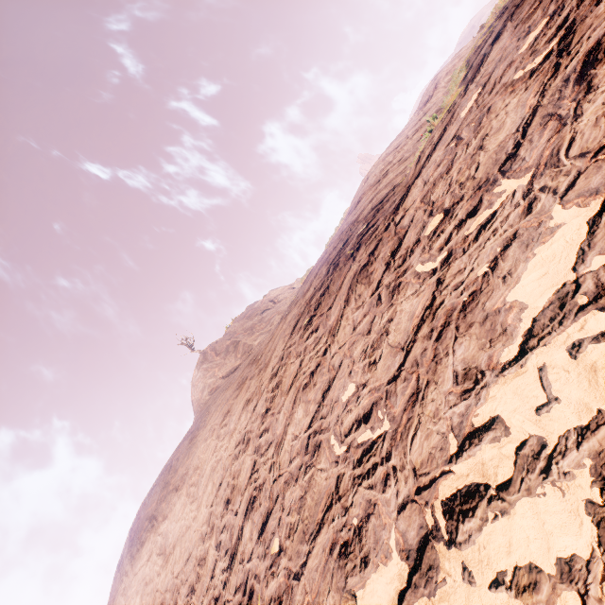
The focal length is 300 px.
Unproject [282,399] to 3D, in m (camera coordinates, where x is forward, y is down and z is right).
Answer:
(8.07, 2.59, -0.54)

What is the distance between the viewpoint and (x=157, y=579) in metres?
11.8

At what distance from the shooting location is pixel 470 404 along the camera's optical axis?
2.41m

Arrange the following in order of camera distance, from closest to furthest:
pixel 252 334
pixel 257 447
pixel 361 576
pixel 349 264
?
pixel 361 576 < pixel 349 264 < pixel 257 447 < pixel 252 334

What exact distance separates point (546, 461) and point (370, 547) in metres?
2.10

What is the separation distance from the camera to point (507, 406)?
2055 mm

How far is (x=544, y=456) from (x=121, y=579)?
2011 cm

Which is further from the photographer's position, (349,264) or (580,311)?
(349,264)

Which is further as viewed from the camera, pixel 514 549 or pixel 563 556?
pixel 514 549

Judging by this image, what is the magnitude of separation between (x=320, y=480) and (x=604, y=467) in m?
4.04

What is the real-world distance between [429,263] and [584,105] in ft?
6.97

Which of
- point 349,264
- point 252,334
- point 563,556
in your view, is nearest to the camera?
point 563,556

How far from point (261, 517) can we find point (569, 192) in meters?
7.37

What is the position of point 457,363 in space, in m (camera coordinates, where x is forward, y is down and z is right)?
(2.81, 0.57, 1.44)

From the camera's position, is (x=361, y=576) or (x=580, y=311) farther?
(x=361, y=576)

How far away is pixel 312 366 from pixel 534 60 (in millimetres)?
6327

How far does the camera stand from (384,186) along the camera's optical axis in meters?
9.94

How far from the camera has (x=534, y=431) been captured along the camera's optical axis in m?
1.78

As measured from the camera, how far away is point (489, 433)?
6.89ft

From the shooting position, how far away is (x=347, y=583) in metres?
3.01

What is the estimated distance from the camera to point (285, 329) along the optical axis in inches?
425

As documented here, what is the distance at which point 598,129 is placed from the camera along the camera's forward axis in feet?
7.94

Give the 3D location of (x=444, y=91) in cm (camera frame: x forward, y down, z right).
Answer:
(1154, -806, 543)
